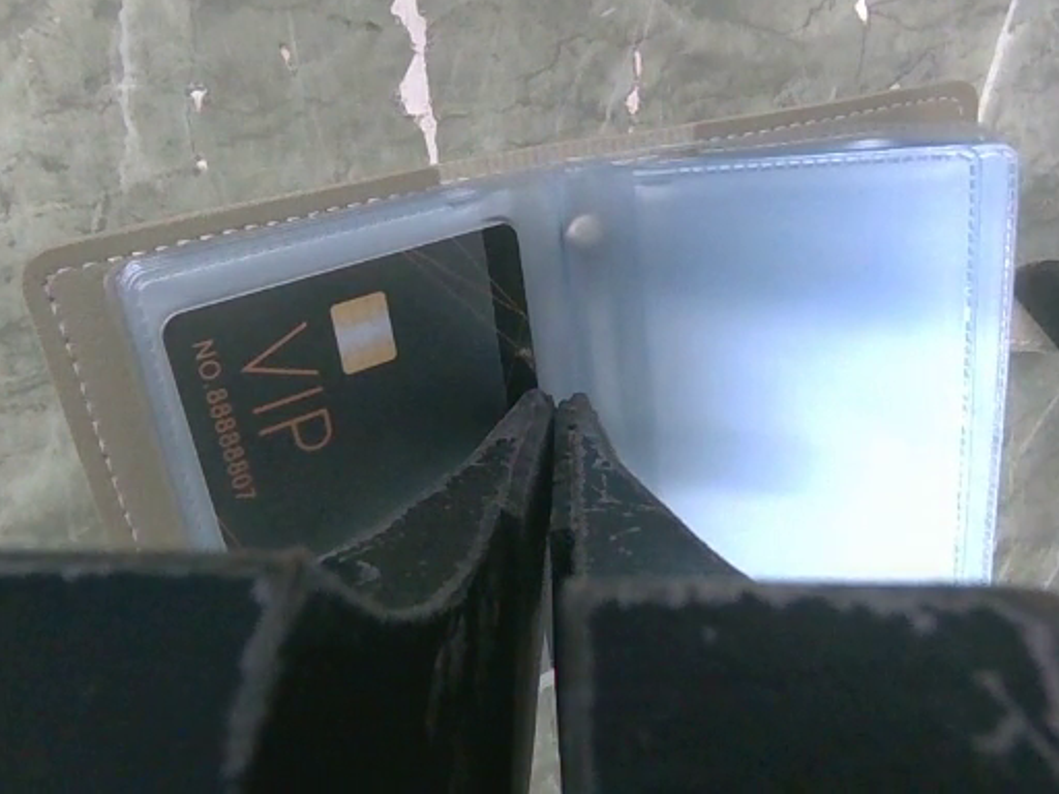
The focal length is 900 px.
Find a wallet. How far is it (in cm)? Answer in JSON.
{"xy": [735, 276], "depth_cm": 14.4}
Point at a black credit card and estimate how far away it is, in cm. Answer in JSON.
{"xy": [356, 369], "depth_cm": 13.4}
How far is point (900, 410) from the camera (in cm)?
14.7
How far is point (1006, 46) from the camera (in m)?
0.18
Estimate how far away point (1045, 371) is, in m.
0.21
